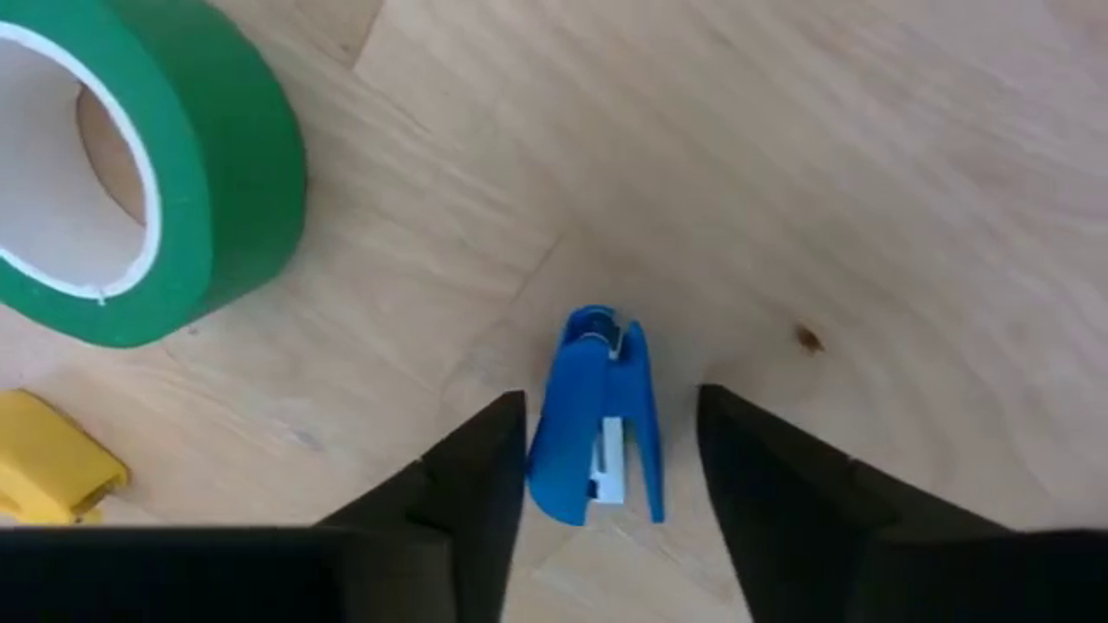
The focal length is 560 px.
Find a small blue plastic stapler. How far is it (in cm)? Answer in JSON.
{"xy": [596, 421], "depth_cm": 9.5}
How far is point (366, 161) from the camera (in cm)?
10.3
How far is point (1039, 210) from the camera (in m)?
0.081
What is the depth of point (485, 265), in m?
0.106
